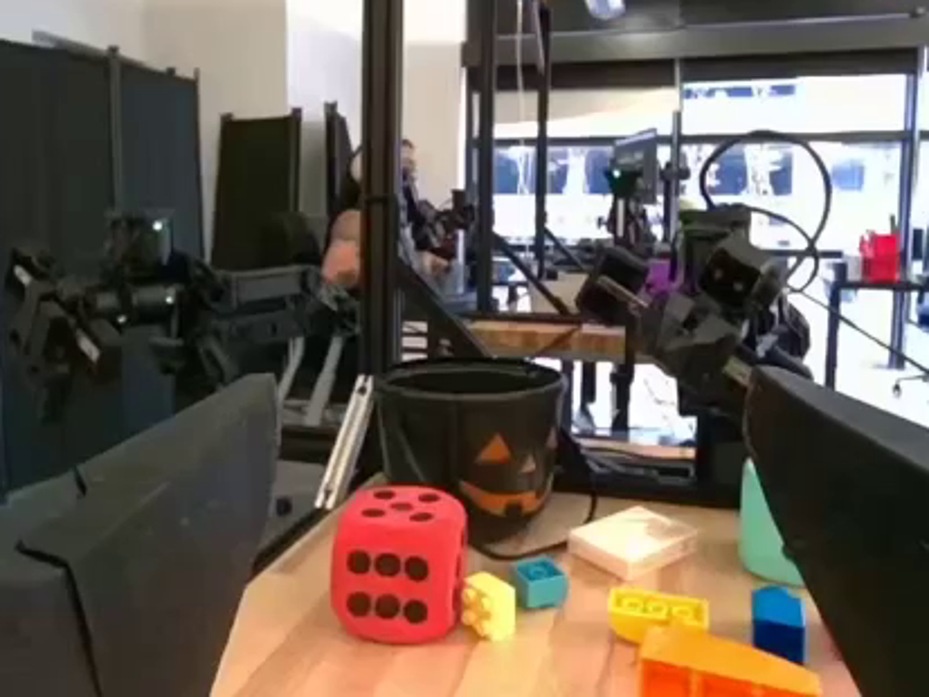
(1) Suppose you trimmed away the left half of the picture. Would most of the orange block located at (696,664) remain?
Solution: Yes
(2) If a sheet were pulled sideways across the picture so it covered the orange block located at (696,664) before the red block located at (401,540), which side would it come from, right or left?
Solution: Right
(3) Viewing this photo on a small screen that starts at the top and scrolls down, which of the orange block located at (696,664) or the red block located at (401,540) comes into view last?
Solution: The orange block
